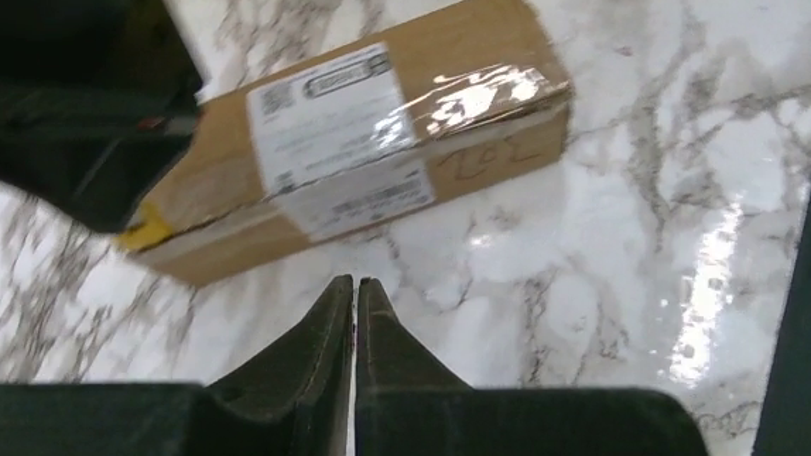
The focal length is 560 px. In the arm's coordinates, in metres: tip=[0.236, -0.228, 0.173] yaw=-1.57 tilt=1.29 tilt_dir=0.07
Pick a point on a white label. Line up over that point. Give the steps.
White label: pixel (329, 119)
Going straight down, the gripper lands at: (437, 374)
Gap right in the picture ≈ -0.036 m
Gap up in the picture ≈ 0.110 m
Picture right, in the arm's axes = (cos(yaw), sin(yaw)) = (cos(-1.57), sin(-1.57)) = (0.001, -1.000)
Picture up, in the arm's axes = (-sin(yaw), cos(yaw)) = (1.000, 0.001)
Move = gap right * picture right + gap up * picture up = -0.036 * (0.001, -1.000) + 0.110 * (1.000, 0.001) = (0.110, 0.036) m
Goal = tip + move = (0.236, -0.228) + (0.110, 0.036) = (0.346, -0.192) m
Distance to move = sqrt(0.110^2 + 0.036^2) = 0.116 m
Already lined up (within 0.02 m)? 0.116 >= 0.02, so no
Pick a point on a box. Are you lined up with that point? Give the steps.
Box: pixel (447, 105)
Going straight down, the gripper lands at: (437, 374)
Gap right in the picture ≈ 0.021 m
Gap up in the picture ≈ 0.111 m
Picture right, in the arm's axes = (cos(yaw), sin(yaw)) = (cos(-1.57), sin(-1.57)) = (0.001, -1.000)
Picture up, in the arm's axes = (-sin(yaw), cos(yaw)) = (1.000, 0.001)
Move = gap right * picture right + gap up * picture up = 0.021 * (0.001, -1.000) + 0.111 * (1.000, 0.001) = (0.111, -0.021) m
Goal = tip + move = (0.236, -0.228) + (0.111, -0.021) = (0.347, -0.249) m
Distance to move = sqrt(0.111^2 + (-0.021)^2) = 0.113 m
Lined up (within 0.02 m)? 0.113 >= 0.02, so no
